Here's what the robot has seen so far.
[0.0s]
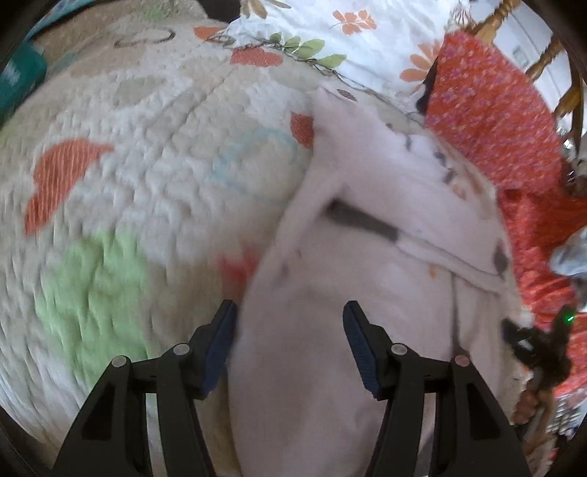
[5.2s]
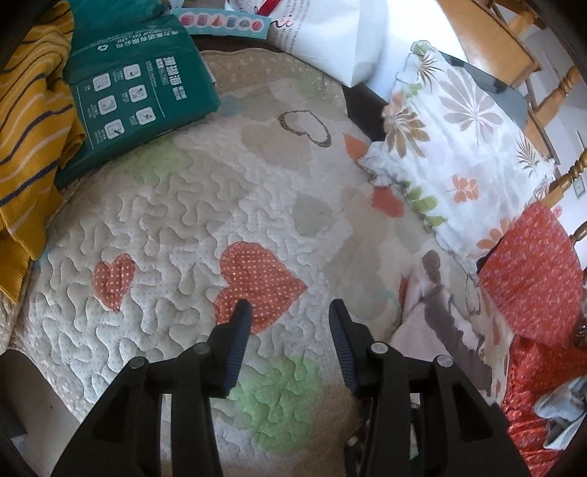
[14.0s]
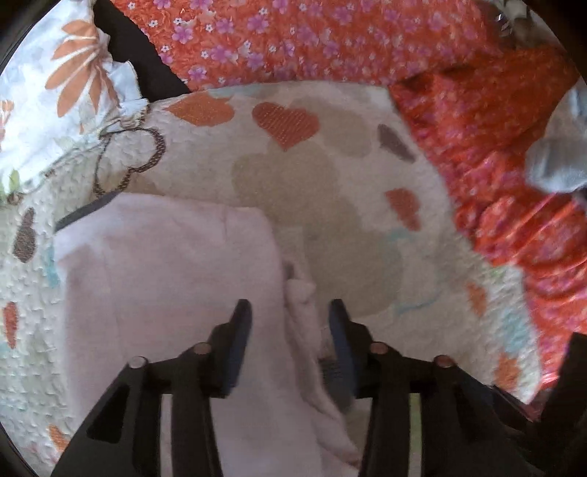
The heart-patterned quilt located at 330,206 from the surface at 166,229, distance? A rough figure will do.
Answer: Straight line: 16 cm.
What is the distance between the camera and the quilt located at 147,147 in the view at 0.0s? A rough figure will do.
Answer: Somewhere near 14 cm.
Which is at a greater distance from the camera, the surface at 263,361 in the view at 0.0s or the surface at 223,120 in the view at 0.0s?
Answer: The surface at 223,120 in the view at 0.0s.
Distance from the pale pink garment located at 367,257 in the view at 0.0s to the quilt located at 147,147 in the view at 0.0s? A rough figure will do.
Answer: roughly 20 cm
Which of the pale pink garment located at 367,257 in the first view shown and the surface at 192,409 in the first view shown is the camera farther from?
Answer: The more distant is the pale pink garment located at 367,257 in the first view shown.
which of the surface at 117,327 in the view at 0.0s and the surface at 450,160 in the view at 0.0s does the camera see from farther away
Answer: The surface at 450,160 in the view at 0.0s is deeper.
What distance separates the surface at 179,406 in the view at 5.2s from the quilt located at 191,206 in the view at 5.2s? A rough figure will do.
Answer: Best guess: 19 cm.
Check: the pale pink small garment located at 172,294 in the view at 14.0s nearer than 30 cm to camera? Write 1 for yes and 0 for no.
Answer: 1
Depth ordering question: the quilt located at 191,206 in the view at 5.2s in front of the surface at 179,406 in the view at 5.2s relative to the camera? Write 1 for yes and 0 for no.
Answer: 0
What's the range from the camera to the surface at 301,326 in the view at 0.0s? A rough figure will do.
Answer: 13 cm from the camera.
